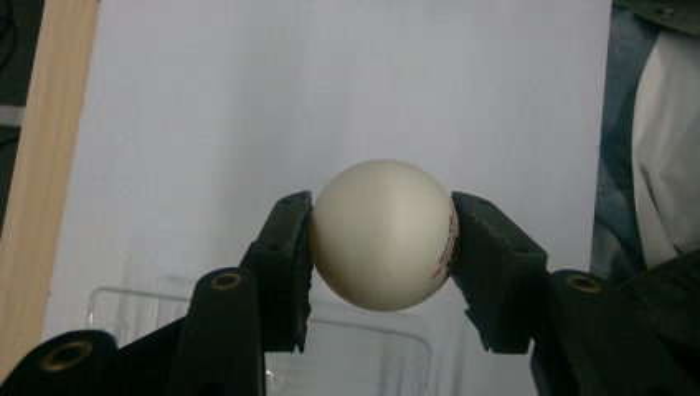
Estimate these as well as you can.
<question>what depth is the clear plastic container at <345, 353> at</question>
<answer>0.320 meters</answer>
